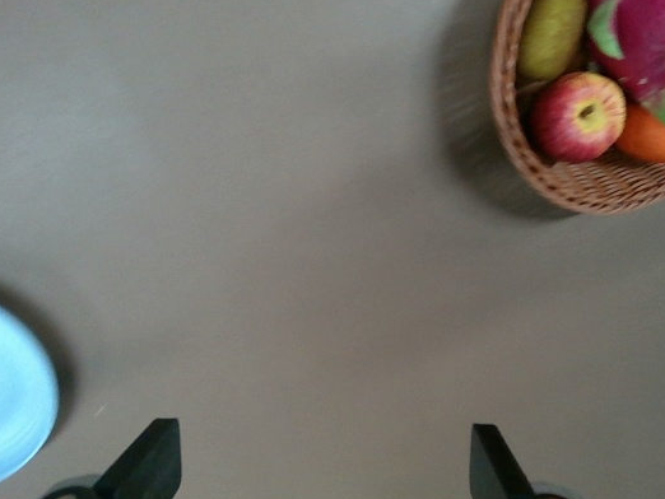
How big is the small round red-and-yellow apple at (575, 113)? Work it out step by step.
Physical size ≈ 6.9 cm
Opposite edges: (548, 85), (609, 147)
Size in the image = √((609 − 548)² + (147 − 85)²) = 87 px
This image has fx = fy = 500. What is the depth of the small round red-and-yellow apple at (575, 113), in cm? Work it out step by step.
Depth = focal length × physical size / size in the image = 500 × 6.9 / 87 = 39.7 cm
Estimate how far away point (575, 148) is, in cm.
39.1
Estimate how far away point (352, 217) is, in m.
0.448
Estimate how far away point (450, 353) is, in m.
0.510
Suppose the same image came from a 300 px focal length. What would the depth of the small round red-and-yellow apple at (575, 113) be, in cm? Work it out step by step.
Depth = focal length × physical size / size in the image = 300 × 6.9 / 87 = 23.8 cm
